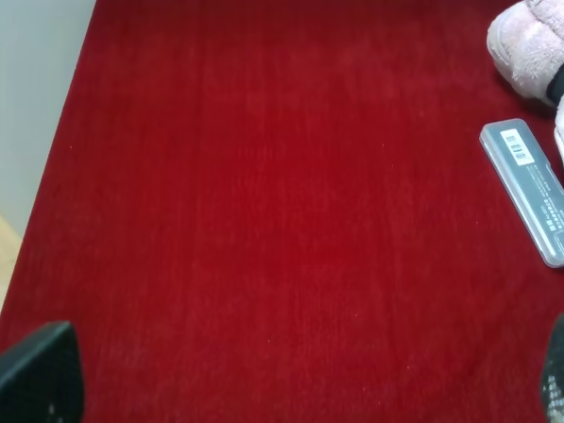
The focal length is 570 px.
**how far the surface at (529,81) from the surface at (171,90)
[centimeters] Use a full sentence.**
Measured point to point, the surface at (529,81) and the surface at (171,90) are 29.1 cm apart.

**how far the surface at (342,51) from the surface at (72,177)
[centimeters] Use a full sentence.**
Measured point to point, the surface at (342,51) and the surface at (72,177) are 25.5 cm apart.

**how far the surface at (251,171) from the surface at (176,202)
[centimeters] Use a full sentence.**
Measured point to point, the surface at (251,171) and the surface at (176,202) are 6.3 cm apart.

**What's farther from the viewpoint: the surface at (171,90) or the surface at (49,250)? Use a full sentence.**
Comparing how far the surface at (171,90) and the surface at (49,250) are from the camera, the farther is the surface at (171,90).

**If I'm looking through this camera, how far away is the surface at (176,202), in centimeters? Use a full sentence.**
Measured from the camera, the surface at (176,202) is 43.4 cm away.

